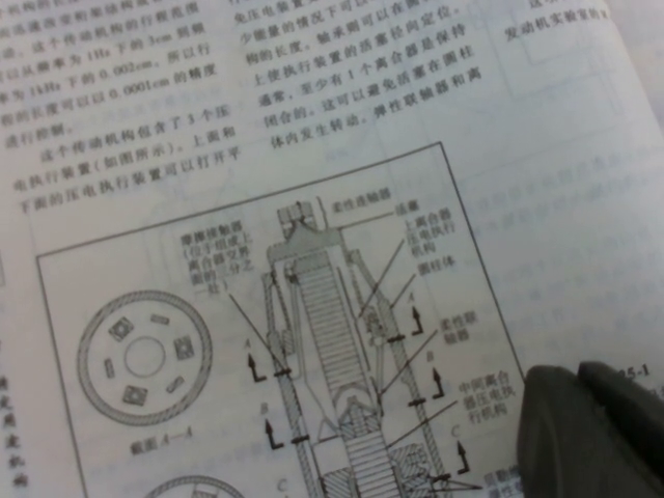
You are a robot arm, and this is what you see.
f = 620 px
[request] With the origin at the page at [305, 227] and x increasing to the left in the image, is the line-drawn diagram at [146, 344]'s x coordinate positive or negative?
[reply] positive
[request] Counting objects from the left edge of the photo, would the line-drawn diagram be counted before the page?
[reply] yes
